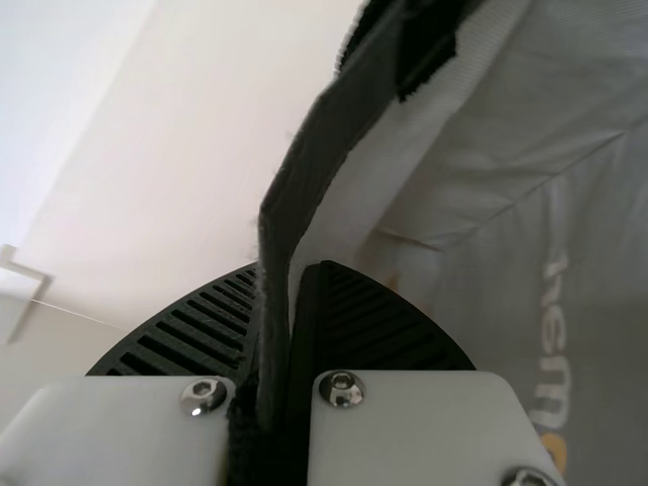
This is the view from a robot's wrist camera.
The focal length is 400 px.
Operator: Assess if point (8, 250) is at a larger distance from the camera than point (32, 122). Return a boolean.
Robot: True
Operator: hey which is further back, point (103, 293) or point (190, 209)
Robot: Given point (103, 293) and point (190, 209), the farther one from the lens is point (103, 293).
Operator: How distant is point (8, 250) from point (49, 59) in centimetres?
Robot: The straight-line distance between point (49, 59) and point (8, 250) is 28.4 cm.
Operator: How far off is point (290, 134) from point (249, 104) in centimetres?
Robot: Measured point to point, point (249, 104) and point (290, 134) are 4.9 cm apart.
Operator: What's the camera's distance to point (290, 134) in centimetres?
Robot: Seen from the camera, point (290, 134) lies at a depth of 39.7 cm.
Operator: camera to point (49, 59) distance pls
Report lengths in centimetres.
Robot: Along the camera's viewing axis, point (49, 59) is 32.7 cm out.
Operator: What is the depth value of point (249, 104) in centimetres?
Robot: The distance between the lens and point (249, 104) is 37.0 cm.
